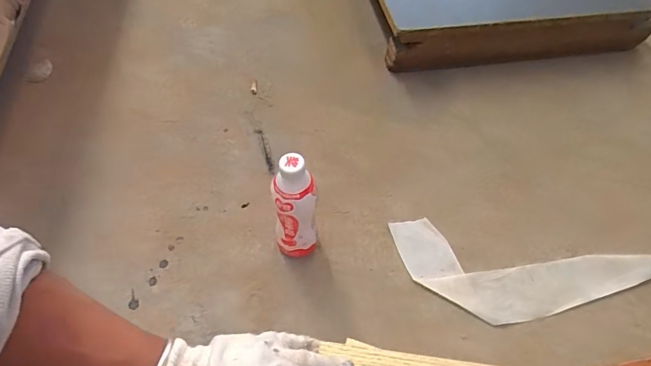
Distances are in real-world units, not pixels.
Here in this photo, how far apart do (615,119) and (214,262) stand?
802 millimetres

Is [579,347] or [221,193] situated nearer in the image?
[579,347]

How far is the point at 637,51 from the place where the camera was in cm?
97.3

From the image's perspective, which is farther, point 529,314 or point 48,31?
point 48,31

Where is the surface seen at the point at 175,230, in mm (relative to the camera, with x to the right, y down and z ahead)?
(-240, 77, 681)

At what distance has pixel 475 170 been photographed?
0.759m

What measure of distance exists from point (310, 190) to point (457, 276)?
281 millimetres

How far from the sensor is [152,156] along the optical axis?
2.531ft

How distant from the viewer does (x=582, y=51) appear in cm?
95.5

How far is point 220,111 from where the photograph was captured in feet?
2.733

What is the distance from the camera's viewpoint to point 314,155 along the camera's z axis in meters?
0.787

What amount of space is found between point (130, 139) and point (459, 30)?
667 mm

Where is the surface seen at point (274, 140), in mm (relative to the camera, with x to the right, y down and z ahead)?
(-96, -81, 798)

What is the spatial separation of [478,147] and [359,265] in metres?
0.334

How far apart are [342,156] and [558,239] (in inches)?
15.25

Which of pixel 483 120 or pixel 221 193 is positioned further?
pixel 483 120

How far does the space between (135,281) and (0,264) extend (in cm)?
36.2

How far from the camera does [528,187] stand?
29.28 inches

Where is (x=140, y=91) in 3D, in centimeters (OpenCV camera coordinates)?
(-37.8, -18.7, 86.8)

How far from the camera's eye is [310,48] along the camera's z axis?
104.8cm

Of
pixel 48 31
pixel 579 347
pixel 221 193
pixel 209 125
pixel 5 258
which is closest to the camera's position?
pixel 5 258

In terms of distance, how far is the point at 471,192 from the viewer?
73.4 centimetres

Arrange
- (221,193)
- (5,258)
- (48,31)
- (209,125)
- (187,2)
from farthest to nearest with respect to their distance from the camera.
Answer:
(187,2) → (48,31) → (209,125) → (221,193) → (5,258)
